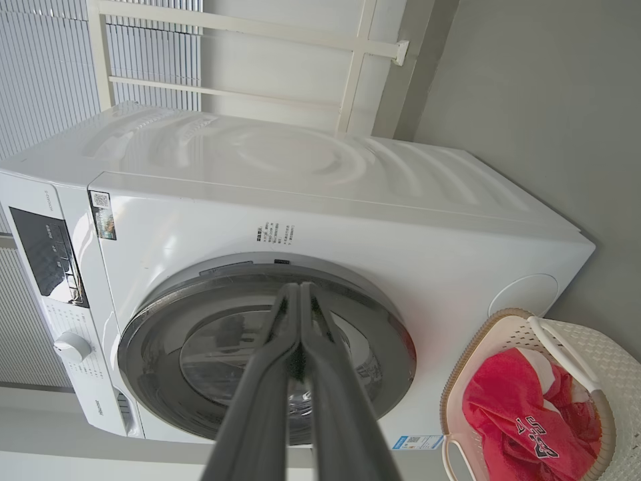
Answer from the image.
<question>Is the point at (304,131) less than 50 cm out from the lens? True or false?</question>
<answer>False</answer>
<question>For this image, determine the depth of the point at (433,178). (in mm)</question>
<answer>It's roughly 564 mm from the lens.</answer>
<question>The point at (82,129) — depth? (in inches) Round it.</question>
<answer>The point at (82,129) sits about 20 in away.</answer>
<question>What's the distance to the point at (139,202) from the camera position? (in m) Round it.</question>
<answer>It's about 0.37 m away.</answer>
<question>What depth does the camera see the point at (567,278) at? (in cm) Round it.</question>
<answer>Estimated at 50 cm.</answer>
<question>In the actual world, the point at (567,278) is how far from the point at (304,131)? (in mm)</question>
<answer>518 mm</answer>
